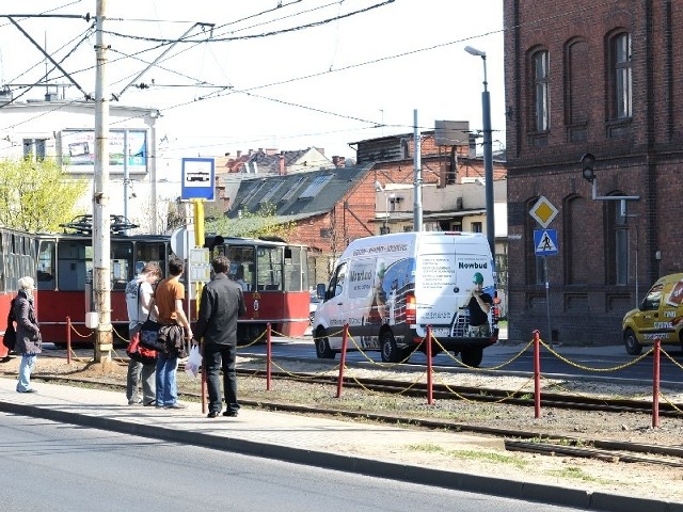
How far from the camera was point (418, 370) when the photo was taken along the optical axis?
25828mm

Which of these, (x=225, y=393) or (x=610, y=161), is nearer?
(x=225, y=393)

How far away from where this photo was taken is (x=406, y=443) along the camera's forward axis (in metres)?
14.8

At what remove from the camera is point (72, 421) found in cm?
1841

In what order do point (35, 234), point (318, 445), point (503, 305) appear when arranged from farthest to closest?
point (503, 305), point (35, 234), point (318, 445)

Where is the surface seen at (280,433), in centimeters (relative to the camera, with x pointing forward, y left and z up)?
(1591, 66, -191)

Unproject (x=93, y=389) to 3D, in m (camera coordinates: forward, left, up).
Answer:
(23.25, 3.91, -2.11)

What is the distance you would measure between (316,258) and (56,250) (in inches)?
1610

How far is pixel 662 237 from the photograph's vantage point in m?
37.4

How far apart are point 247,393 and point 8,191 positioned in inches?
1980

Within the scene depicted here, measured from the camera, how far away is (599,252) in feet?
130

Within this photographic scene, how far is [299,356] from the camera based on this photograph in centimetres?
3228

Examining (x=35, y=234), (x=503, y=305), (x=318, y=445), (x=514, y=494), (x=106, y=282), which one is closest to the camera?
(x=514, y=494)

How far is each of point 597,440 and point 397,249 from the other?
44.8 feet

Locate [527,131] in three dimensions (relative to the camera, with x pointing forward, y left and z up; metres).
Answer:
(42.47, -5.36, 3.58)

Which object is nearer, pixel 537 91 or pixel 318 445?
pixel 318 445

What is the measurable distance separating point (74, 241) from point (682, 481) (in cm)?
2839

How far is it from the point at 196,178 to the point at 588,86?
69.4ft

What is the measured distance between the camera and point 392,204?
254 ft

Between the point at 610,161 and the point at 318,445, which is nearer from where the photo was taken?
the point at 318,445

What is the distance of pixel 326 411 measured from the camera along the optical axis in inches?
742

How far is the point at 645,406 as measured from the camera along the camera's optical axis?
19484 millimetres

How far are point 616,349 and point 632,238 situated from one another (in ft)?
11.6
